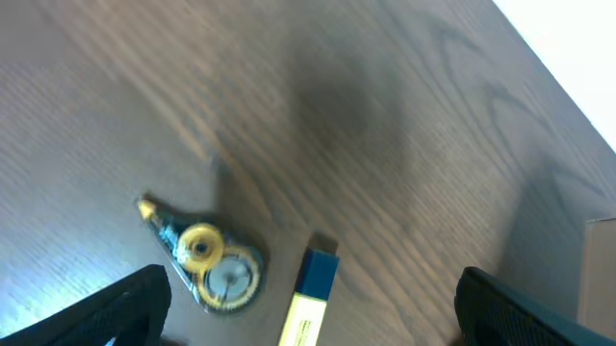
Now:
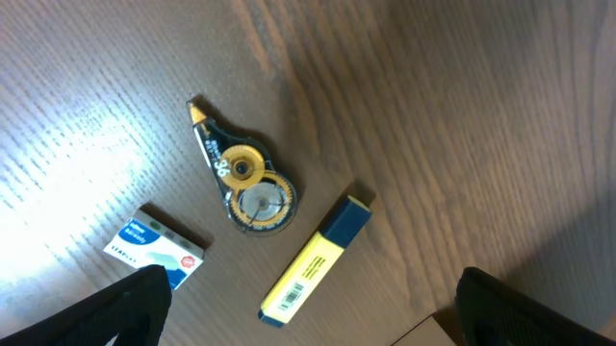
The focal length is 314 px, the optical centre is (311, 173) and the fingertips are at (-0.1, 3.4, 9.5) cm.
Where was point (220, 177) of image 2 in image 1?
[180, 264]
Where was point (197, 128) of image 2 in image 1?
[148, 223]
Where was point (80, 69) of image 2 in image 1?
[23, 203]
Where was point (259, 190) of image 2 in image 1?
[224, 267]
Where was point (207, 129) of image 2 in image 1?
[158, 221]
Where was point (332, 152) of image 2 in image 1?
[283, 212]
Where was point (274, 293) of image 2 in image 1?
out of view
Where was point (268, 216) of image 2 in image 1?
[239, 291]
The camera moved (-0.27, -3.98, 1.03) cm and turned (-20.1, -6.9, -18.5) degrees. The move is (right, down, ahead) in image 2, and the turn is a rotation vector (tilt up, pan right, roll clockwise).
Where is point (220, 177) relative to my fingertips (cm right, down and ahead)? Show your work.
In image 1: (180, 264)
Lens distortion: small
Without the rotation = (180, 264) rotated by (20.1, 6.9, 18.5) degrees = (221, 114)
Shift in y = 114 − 177 = -63 px
Pixels from centre = 114 − 173 = -59 px
Depth = (focal length × move down − pixels from centre × move ahead) ÷ shift = (314 × (-3.98) − (-59) × 1.03) ÷ (-63) = (-1249.72 − (-60.77)) ÷ (-63) = -1188.95 ÷ (-63) = 18.9 cm
Right of the camera = (x − centre x) × depth ÷ focal length = (220 − 311) × 18.9 ÷ 314 = -5.5 cm
Down from the camera = (y − centre y) × depth ÷ focal length = (177 − 173) × 18.9 ÷ 314 = 0.2 cm
From the fingertips = (right, down, depth) − fingertips = (-5.5, 0.2, 18.9) − (-0.1, 3.4, 9.5) = (-5.4, -3.2, 9.4) cm
Between the fingers? no
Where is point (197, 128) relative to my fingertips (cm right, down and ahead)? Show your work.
In image 1: (148, 223)
Lens distortion: small
Without the rotation = (148, 223) rotated by (20.1, 6.9, 18.5) degrees = (199, 66)
Shift in y = 66 − 128 = -62 px
Pixels from centre = 66 − 173 = -107 px
Depth = (focal length × move down − pixels from centre × move ahead) ÷ shift = (314 × (-3.98) − (-107) × 1.03) ÷ (-62) = (-1249.72 − (-110.21)) ÷ (-62) = -1139.51 ÷ (-62) = 18.4 cm
Right of the camera = (x − centre x) × depth ÷ focal length = (197 − 311) × 18.4 ÷ 314 = -6.7 cm
Down from the camera = (y − centre y) × depth ÷ focal length = (128 − 173) × 18.4 ÷ 314 = -2.6 cm
From the fingertips = (right, down, depth) − fingertips = (-6.7, -2.6, 18.4) − (-0.1, 3.4, 9.5) = (-6.6, -6.0, 8.9) cm
Between the fingers? no
